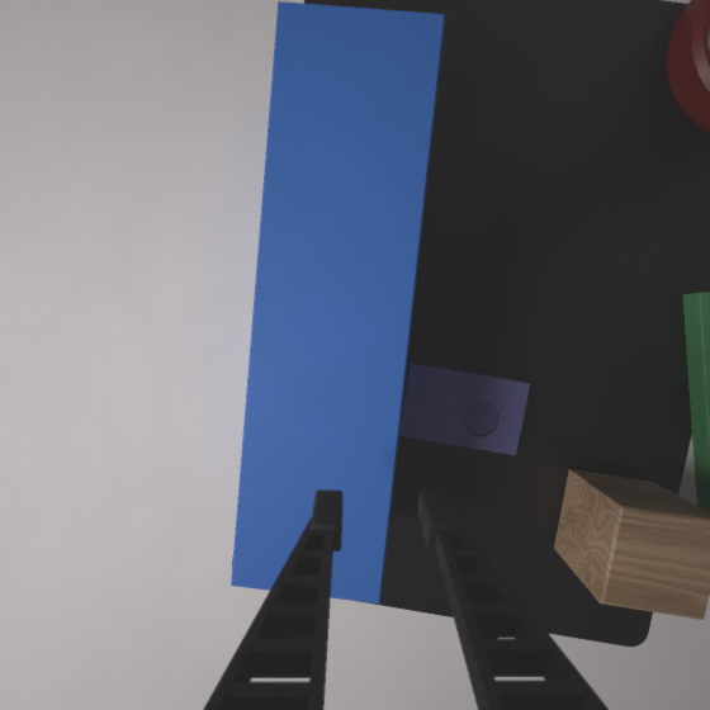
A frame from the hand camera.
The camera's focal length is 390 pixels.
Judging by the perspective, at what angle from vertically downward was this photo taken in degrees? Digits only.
5

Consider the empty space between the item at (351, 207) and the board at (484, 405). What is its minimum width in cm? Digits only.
0.6

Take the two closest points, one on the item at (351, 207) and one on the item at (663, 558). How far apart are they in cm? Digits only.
11.0

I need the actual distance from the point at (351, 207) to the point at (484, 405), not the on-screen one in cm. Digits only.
13.9

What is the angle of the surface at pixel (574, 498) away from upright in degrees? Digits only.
0

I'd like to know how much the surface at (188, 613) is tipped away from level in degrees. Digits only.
0

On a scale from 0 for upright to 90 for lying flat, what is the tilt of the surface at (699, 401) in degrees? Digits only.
0

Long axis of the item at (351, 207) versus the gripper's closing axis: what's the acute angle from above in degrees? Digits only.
84

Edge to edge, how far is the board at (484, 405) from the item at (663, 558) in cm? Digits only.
3.6

